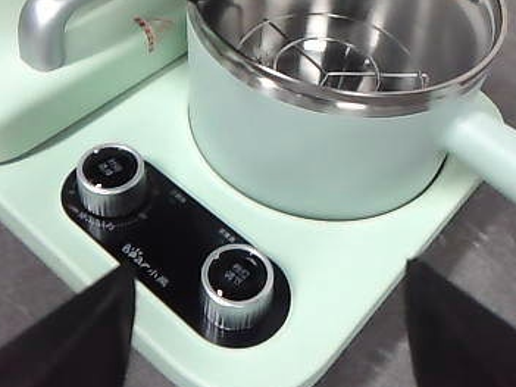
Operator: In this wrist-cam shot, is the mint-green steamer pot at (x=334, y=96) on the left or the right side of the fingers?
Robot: Right, that's it.
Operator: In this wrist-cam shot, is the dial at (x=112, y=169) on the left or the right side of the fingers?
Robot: Left, that's it.
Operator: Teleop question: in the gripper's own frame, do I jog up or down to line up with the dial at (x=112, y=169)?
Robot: Move the gripper down.
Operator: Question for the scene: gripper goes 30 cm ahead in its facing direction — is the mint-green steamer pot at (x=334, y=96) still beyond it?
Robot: no
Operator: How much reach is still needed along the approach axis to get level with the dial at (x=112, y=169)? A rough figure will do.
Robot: 8 in more.
